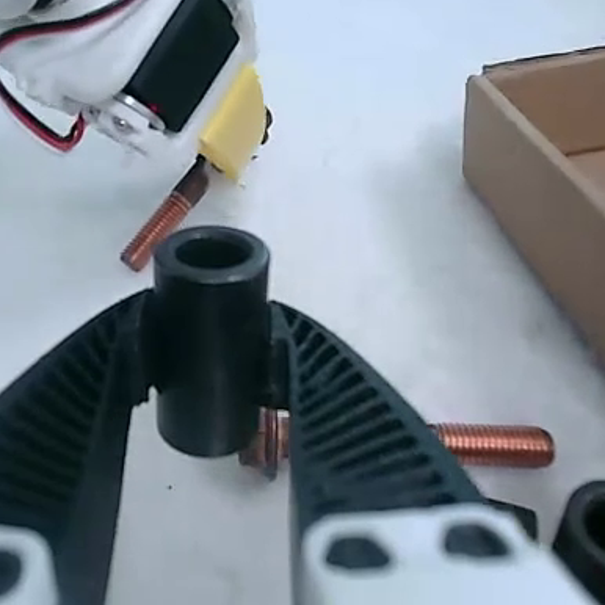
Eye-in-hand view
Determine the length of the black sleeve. Approx. 4.1 centimeters.
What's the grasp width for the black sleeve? Approx. 1.9 centimeters.
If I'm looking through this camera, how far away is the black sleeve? Approx. 11.6 centimeters.
